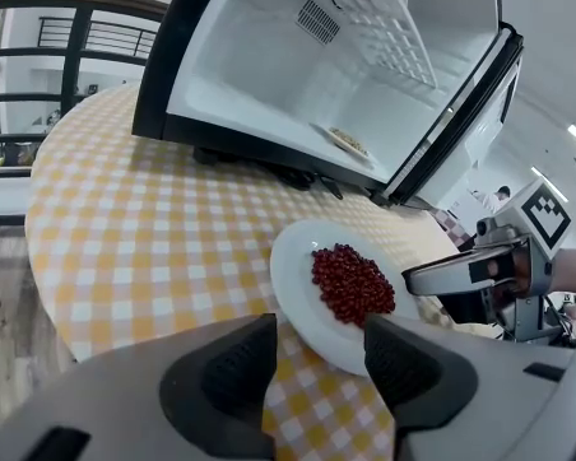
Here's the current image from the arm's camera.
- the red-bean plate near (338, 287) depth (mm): 144
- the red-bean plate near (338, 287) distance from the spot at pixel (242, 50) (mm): 366
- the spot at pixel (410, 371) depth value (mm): 60
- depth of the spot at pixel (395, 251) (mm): 262
